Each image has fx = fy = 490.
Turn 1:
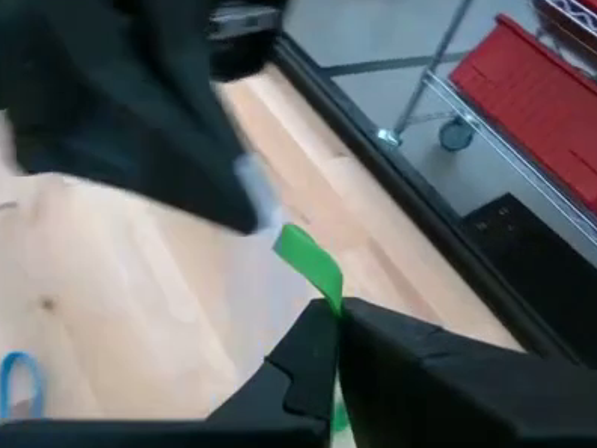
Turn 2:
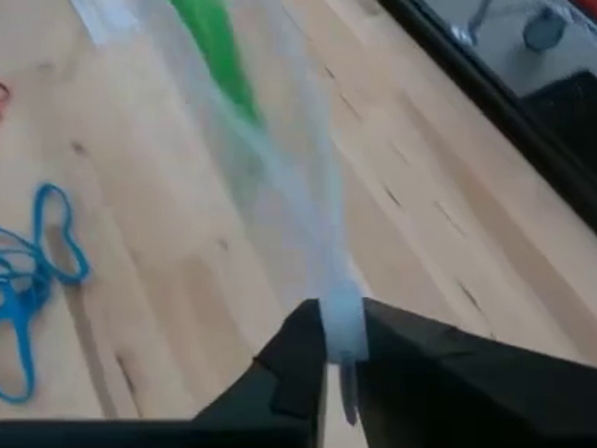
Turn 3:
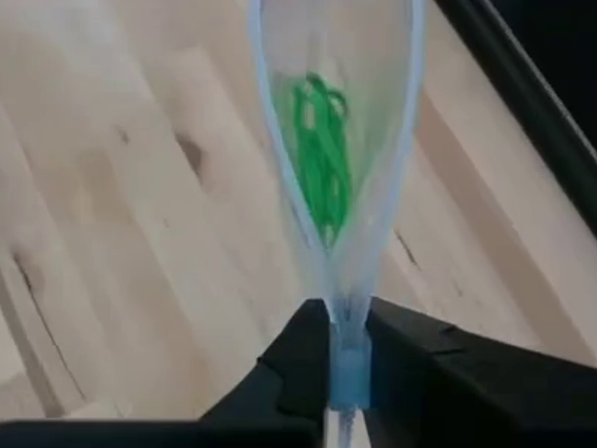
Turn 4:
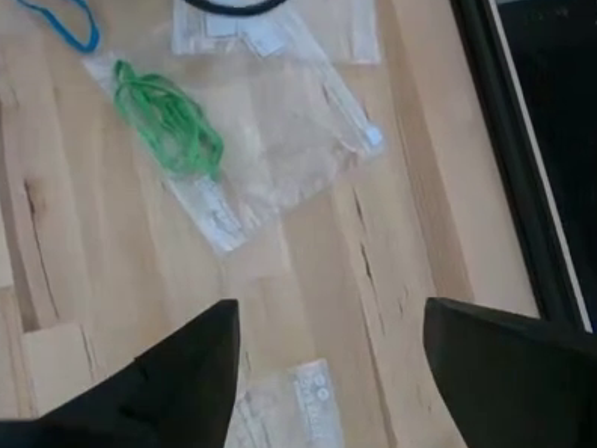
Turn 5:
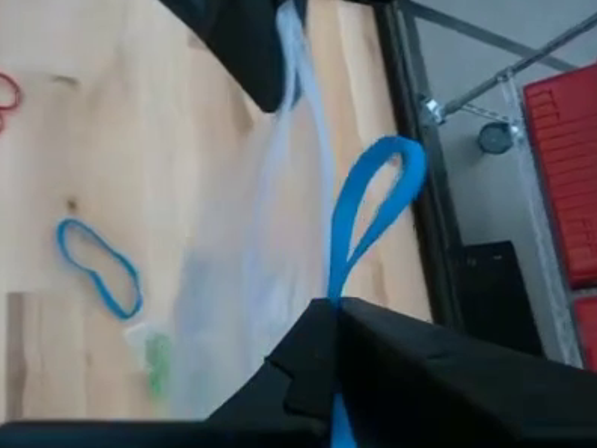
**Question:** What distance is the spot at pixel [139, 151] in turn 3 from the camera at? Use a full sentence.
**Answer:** From the look of it, the spot at pixel [139, 151] in turn 3 is 30.5 centimetres from the camera.

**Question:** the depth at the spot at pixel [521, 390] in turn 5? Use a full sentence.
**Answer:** Seen from the camera, the spot at pixel [521, 390] in turn 5 lies at a depth of 5.3 centimetres.

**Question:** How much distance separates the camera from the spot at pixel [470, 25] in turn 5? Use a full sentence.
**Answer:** The spot at pixel [470, 25] in turn 5 sits 209.0 centimetres from the camera.

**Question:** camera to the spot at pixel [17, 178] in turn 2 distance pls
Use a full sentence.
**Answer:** From the lens, the spot at pixel [17, 178] in turn 2 is about 33.0 centimetres away.

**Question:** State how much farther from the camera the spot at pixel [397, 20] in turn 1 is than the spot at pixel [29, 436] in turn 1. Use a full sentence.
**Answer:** From the viewpoint, the spot at pixel [397, 20] in turn 1 is farther than the spot at pixel [29, 436] in turn 1 by approximately 254.7 centimetres.

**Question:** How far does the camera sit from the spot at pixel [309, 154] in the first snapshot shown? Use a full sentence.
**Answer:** The range from the camera to the spot at pixel [309, 154] in the first snapshot shown is 50.1 centimetres.

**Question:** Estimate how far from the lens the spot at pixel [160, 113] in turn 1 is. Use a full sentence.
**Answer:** Relative to the camera, the spot at pixel [160, 113] in turn 1 sits at a depth of 13.0 centimetres.

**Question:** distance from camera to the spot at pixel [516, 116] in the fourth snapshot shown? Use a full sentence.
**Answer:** Along the camera's viewing axis, the spot at pixel [516, 116] in the fourth snapshot shown is 38.4 centimetres out.

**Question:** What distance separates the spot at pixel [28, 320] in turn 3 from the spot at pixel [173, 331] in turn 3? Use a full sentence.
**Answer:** The direct distance between the spot at pixel [28, 320] in turn 3 and the spot at pixel [173, 331] in turn 3 works out to 8.0 centimetres.

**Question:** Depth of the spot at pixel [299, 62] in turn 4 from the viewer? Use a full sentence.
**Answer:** The spot at pixel [299, 62] in turn 4 lies at roughly 36.8 centimetres from the camera.

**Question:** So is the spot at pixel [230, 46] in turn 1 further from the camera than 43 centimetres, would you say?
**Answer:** No

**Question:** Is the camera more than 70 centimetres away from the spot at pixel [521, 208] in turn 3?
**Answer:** No

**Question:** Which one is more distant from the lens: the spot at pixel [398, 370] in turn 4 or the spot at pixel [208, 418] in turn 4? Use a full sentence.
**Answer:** Of the spot at pixel [398, 370] in turn 4 and the spot at pixel [208, 418] in turn 4, the more distant from the viewpoint is the spot at pixel [398, 370] in turn 4.

